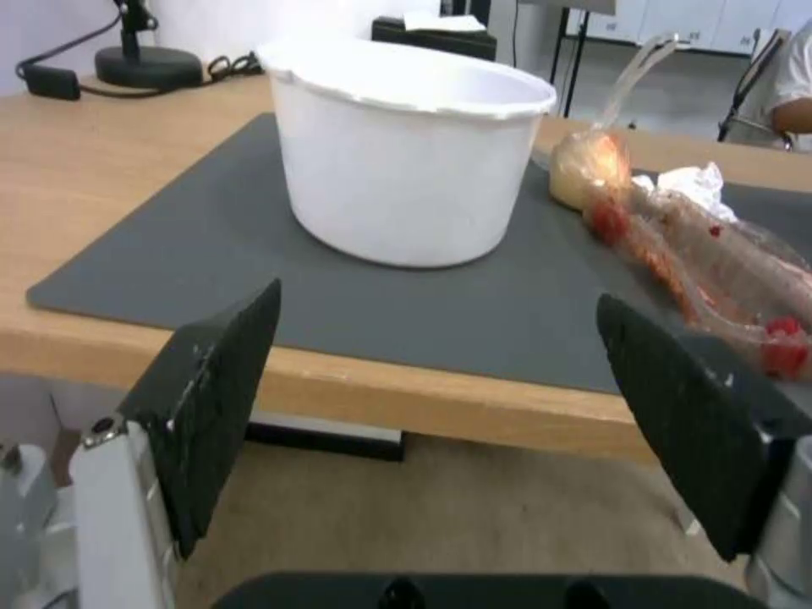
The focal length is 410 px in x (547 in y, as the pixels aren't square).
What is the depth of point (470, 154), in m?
0.26
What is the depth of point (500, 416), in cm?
22.9
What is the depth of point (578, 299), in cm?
29.9
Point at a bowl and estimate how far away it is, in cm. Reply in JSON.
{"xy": [406, 170], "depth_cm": 25.9}
